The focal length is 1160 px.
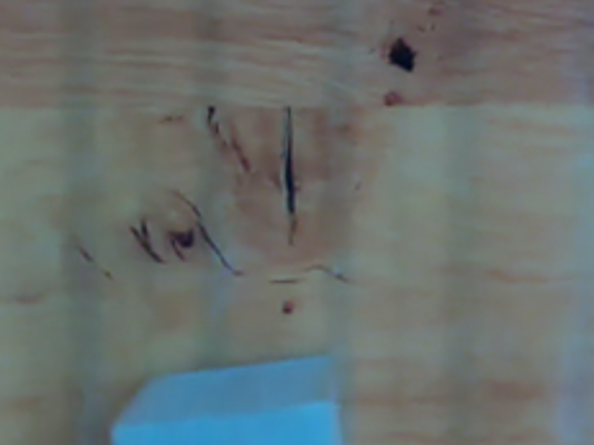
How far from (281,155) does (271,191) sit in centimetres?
1.2

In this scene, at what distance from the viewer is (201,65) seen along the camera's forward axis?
14.45 inches

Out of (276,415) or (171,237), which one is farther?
(171,237)

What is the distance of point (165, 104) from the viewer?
14.51 inches

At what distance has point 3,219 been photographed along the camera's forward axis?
0.374 metres

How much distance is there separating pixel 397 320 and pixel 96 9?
134 mm

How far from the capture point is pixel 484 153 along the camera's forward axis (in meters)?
0.365

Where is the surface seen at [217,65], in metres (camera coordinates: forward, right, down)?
(0.367, -0.025, -0.049)

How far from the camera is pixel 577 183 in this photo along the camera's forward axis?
36.4 cm

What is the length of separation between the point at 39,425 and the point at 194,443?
8.4 centimetres

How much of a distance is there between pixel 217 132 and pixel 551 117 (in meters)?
0.106

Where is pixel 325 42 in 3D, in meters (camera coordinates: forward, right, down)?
(0.364, 0.009, -0.056)

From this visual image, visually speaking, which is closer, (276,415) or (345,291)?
(276,415)

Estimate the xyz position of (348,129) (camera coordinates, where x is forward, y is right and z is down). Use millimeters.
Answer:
(366, 16, -29)

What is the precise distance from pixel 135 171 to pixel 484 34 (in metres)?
0.118

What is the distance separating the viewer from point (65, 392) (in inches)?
14.90

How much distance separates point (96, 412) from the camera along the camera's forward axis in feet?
1.242

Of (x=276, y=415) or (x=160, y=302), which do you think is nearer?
(x=276, y=415)

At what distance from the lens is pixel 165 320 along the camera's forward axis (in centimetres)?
37.5

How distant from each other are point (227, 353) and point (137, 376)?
0.096 feet

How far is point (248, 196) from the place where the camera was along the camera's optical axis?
370 mm
